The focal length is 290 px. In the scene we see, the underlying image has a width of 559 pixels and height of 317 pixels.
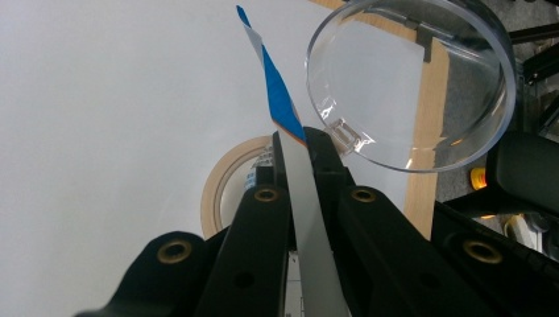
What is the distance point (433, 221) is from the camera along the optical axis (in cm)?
28.0

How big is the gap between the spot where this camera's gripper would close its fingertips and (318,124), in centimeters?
16.3

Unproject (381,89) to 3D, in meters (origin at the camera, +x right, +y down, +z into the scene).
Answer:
(0.105, -0.072, 0.295)

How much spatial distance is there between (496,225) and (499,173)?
0.972m

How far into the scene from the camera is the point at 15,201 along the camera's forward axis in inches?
8.11

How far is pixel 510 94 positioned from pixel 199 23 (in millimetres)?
259

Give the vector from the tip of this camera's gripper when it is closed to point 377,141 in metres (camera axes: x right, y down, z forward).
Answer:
(0.039, -0.010, 0.031)

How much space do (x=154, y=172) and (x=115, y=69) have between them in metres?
0.098

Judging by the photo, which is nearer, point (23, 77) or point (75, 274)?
point (75, 274)

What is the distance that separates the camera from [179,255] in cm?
6.2

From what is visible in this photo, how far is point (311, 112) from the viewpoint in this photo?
27.1 centimetres

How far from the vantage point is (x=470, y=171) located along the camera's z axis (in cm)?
107.4

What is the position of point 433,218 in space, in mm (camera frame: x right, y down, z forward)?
(152, 59, 281)

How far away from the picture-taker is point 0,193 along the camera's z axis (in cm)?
20.6

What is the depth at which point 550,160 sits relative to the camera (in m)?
0.353

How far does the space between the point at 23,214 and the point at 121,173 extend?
0.070m

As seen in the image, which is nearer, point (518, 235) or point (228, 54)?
point (228, 54)

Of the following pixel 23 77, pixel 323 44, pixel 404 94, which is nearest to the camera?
pixel 323 44

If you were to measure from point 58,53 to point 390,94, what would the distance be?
307mm

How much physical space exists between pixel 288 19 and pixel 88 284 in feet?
0.946

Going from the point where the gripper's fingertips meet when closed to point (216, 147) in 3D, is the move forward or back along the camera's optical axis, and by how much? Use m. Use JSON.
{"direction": "forward", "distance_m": 0.133}

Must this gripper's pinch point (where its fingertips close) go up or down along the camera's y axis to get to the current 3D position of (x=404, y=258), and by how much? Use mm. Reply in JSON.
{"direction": "down", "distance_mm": 18}

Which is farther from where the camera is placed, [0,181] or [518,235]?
[518,235]

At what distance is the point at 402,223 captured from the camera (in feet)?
0.219

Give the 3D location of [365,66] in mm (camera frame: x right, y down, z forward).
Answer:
(90, -96, 297)

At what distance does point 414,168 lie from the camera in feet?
0.428

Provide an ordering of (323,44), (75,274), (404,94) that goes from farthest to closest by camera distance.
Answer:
(404,94) → (75,274) → (323,44)
